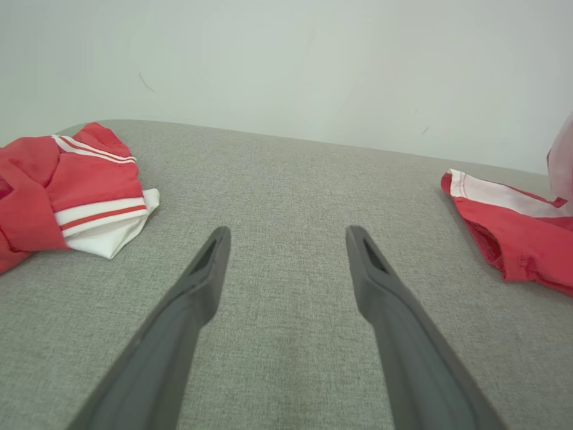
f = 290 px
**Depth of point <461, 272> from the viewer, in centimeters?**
I'd say 21.8 cm.

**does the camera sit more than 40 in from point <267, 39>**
no

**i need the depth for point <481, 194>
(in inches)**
I'd say 11.3 in.

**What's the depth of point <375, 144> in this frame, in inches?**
About 23.8 in from the camera.

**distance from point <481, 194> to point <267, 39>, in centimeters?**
Straight line: 43.4 cm.

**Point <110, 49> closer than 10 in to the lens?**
no

